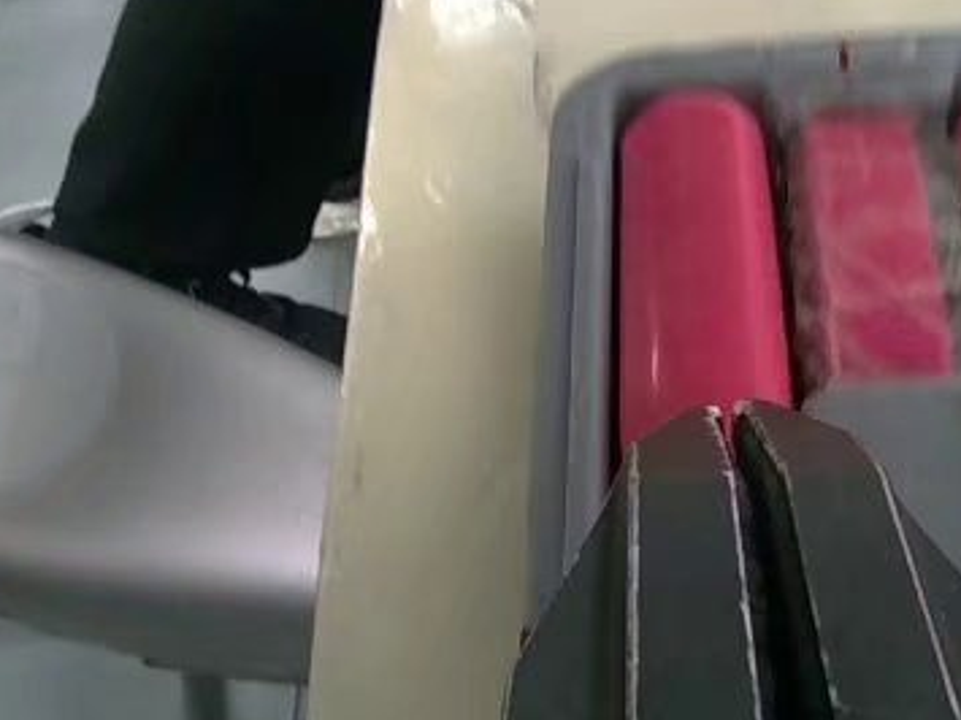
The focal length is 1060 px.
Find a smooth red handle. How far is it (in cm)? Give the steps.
Position in the image: (702, 272)
Edge pixels: (618, 276), (780, 276)
Apparent size = 780 − 618 = 162 px
Real size ≈ 2.1 cm
Distance from the camera = focal length × real size / apparent size = 1060 × 2.1 / 162 = 13.7 cm
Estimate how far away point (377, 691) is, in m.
0.13
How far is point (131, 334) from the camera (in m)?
0.27
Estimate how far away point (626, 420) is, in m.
0.12
